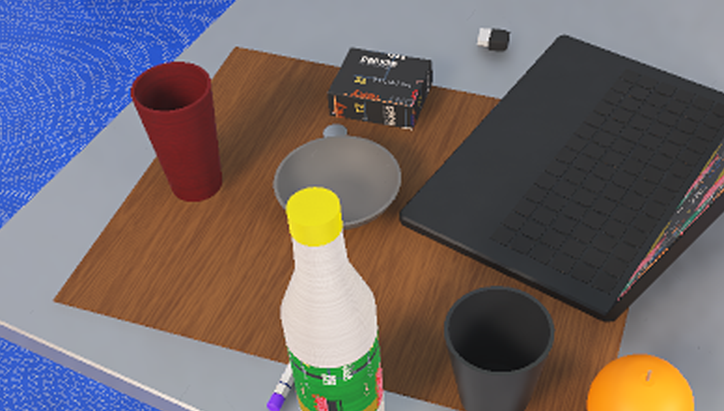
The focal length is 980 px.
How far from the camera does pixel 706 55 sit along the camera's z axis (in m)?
0.981

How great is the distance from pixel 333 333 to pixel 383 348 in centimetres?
17.3

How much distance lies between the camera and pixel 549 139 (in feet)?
2.920

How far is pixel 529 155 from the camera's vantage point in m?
0.876

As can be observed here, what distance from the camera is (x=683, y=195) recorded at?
832 millimetres

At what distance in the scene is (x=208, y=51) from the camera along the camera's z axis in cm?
103.0

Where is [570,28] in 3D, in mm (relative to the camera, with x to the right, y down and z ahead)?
(219, -185, 1023)

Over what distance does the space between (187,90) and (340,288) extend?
1.103 ft

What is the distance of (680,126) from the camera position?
890 millimetres

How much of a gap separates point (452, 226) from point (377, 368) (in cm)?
20.8

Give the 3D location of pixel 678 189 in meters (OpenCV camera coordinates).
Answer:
(0.275, -0.014, 0.835)

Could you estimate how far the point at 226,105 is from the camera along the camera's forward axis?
0.967m

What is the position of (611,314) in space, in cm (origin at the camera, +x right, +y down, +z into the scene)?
(19.4, 8.5, 74.6)

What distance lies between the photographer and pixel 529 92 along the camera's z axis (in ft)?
3.072

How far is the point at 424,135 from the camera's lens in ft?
3.021
